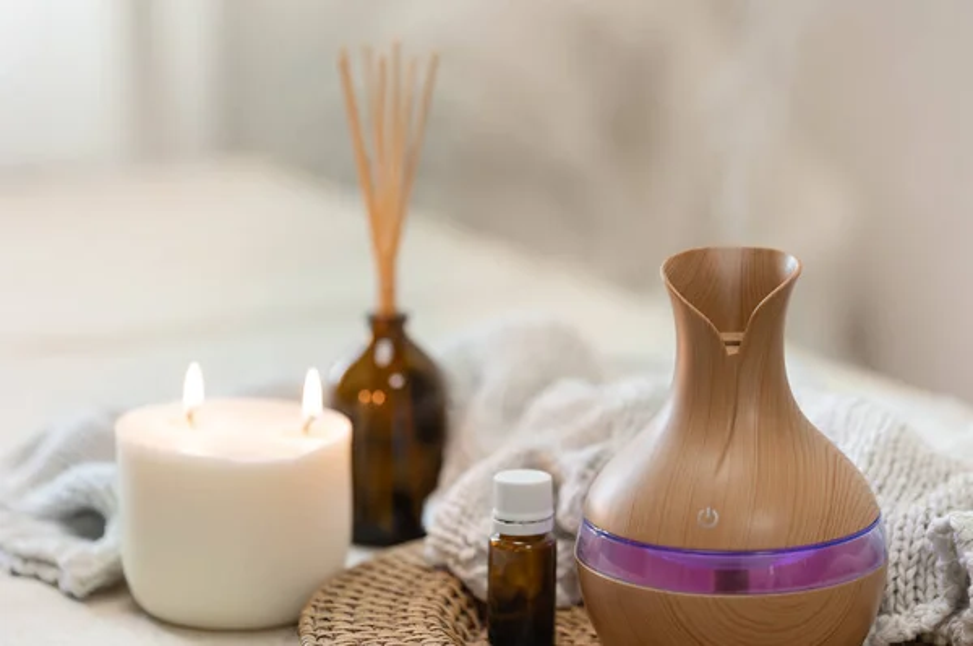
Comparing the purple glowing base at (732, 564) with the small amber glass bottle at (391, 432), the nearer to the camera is the purple glowing base.
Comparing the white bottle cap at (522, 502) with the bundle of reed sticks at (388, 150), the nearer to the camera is the white bottle cap.
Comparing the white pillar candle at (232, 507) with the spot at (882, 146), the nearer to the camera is the white pillar candle at (232, 507).
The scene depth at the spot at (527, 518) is 0.73 metres.
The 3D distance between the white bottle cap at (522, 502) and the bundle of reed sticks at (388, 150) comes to 0.21 metres.
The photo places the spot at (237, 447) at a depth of 0.78 metres.
